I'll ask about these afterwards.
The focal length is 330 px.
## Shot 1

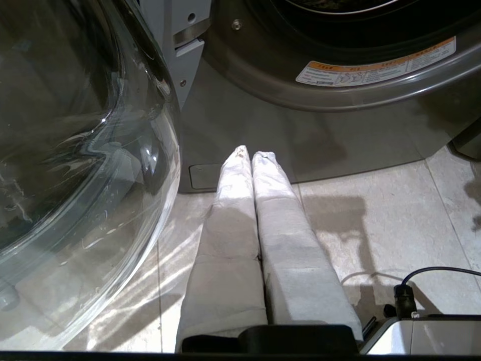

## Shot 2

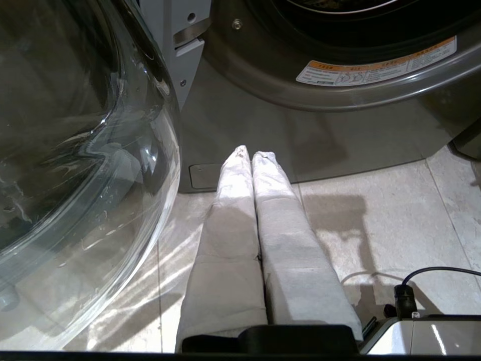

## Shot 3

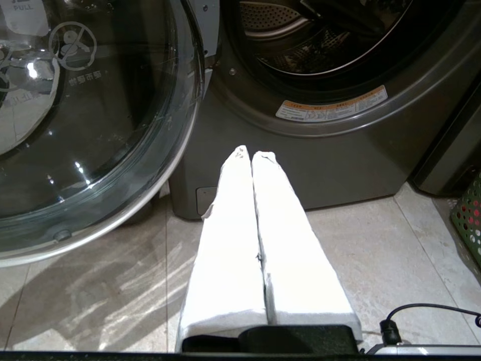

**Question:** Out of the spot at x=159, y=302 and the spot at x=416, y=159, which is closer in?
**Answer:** the spot at x=159, y=302

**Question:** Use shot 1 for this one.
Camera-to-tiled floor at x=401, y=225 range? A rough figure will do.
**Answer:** 30 inches

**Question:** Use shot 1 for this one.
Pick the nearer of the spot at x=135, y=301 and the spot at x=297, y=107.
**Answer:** the spot at x=297, y=107

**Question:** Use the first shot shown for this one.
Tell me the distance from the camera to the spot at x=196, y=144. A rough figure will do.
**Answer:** 22 inches

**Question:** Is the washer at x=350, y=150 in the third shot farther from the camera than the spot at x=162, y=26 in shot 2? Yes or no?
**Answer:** yes

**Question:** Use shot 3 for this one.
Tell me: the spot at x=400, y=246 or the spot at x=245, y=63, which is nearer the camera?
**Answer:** the spot at x=245, y=63

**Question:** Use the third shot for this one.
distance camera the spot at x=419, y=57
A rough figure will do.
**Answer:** 26 inches

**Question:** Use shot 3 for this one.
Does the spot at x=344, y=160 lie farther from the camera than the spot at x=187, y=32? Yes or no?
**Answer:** yes

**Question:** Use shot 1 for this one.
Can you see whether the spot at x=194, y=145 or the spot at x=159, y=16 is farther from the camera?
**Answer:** the spot at x=194, y=145

